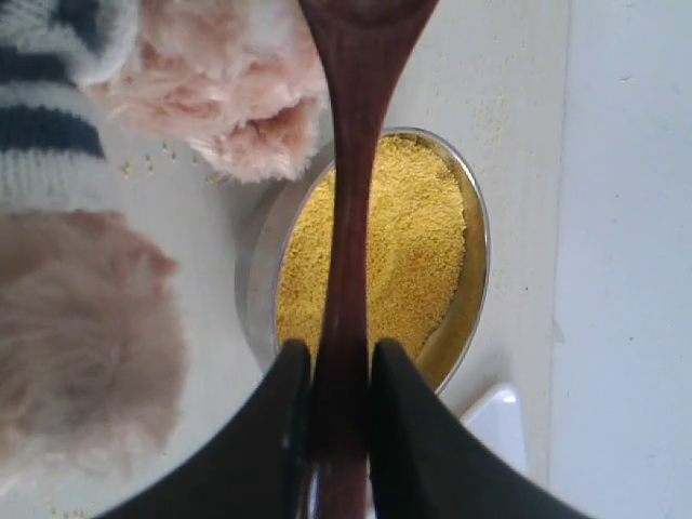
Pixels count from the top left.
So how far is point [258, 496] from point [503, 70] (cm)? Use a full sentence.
From point [258, 496] to point [503, 70] it is 37.1 centimetres.

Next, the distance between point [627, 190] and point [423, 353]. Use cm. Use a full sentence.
The direct distance between point [627, 190] and point [423, 353] works out to 24.4 centimetres.

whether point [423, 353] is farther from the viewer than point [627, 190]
no

